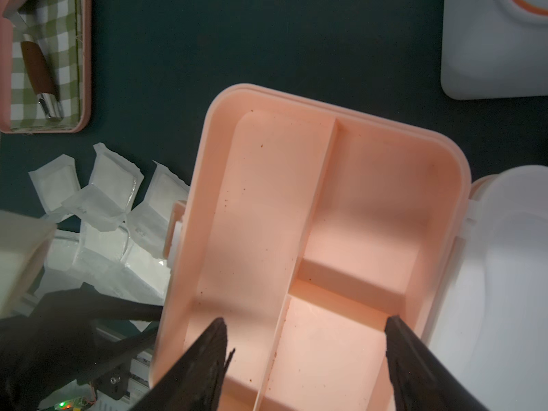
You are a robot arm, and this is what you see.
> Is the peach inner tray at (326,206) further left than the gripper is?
no
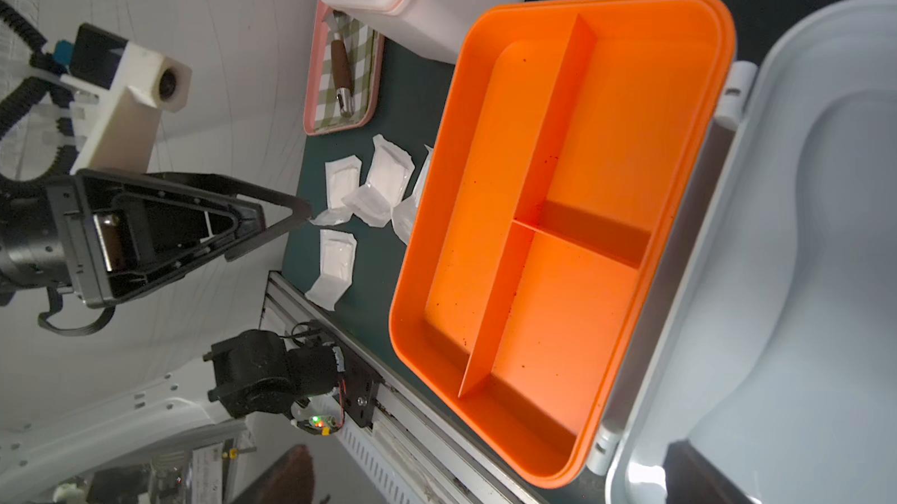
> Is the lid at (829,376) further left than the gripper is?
no
